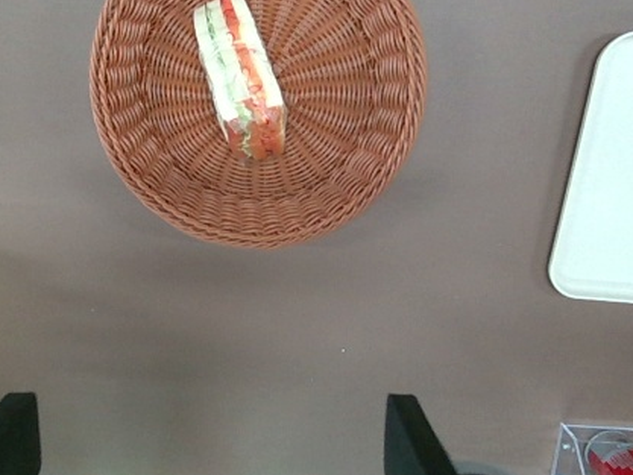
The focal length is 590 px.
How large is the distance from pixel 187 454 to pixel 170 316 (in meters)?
0.177

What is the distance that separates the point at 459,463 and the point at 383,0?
1.691 feet

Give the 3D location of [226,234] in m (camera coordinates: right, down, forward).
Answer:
(-0.085, -0.003, 0.547)

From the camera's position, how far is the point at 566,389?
2.241 feet

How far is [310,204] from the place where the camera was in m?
0.568

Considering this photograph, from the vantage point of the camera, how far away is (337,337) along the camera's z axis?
2.127ft

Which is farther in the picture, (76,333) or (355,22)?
(76,333)

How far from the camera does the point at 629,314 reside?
65.8cm

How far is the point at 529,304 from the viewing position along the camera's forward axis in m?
0.648

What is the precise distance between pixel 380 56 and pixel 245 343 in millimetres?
330

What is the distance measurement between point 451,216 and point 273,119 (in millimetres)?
246

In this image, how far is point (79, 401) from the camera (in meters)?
0.655

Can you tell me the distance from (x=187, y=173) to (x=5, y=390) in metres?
0.339

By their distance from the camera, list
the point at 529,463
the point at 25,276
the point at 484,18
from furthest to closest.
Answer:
the point at 529,463
the point at 25,276
the point at 484,18

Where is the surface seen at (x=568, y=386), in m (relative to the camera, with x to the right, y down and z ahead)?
(0.275, 0.163, 0.682)

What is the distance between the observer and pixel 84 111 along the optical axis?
556 mm

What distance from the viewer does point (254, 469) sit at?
69.5cm

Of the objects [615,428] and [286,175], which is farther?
[615,428]

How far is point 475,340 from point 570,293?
0.107 meters

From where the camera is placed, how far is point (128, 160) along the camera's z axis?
1.709ft

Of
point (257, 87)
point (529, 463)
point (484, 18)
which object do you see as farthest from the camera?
point (529, 463)

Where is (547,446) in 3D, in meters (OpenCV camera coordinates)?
(0.260, 0.238, 0.705)

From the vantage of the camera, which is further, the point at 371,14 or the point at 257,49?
the point at 371,14
